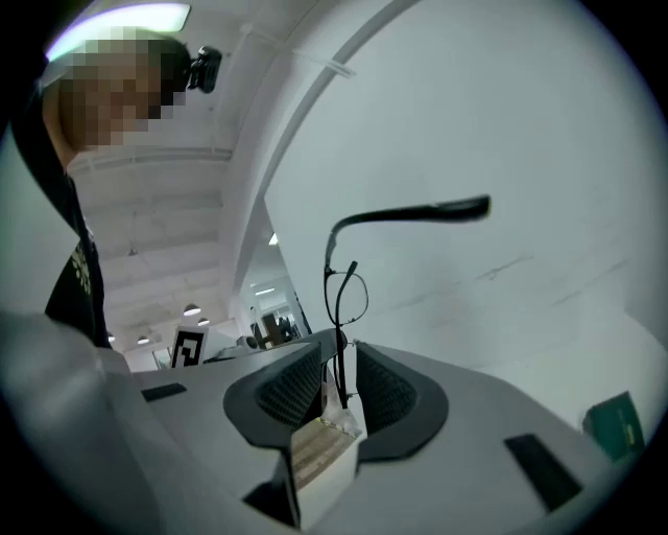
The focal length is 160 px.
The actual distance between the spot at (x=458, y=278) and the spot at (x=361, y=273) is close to thirty-four centimetres.
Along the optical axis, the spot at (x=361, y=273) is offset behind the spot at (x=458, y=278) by twenty-four centimetres.
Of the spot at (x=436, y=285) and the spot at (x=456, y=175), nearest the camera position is the spot at (x=456, y=175).
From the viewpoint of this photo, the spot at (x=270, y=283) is four hundred twenty-two centimetres away.
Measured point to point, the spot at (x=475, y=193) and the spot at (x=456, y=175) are seven centimetres apart.
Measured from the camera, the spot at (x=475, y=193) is thirty centimetres away.
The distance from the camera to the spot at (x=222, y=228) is two hundred fifty-one centimetres.
